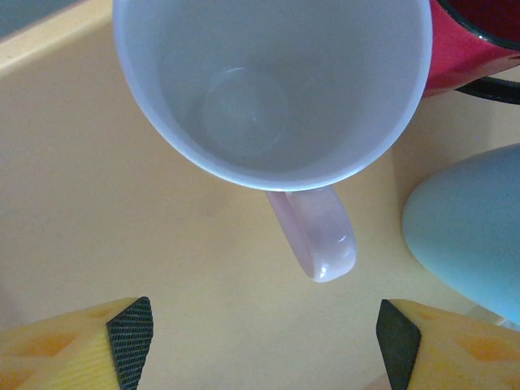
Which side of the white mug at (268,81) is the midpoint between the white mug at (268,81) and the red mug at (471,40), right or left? right
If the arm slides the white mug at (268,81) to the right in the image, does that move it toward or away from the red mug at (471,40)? toward
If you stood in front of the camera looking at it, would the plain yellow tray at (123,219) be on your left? no
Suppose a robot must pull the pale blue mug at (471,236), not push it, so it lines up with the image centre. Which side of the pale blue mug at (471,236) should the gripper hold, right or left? left
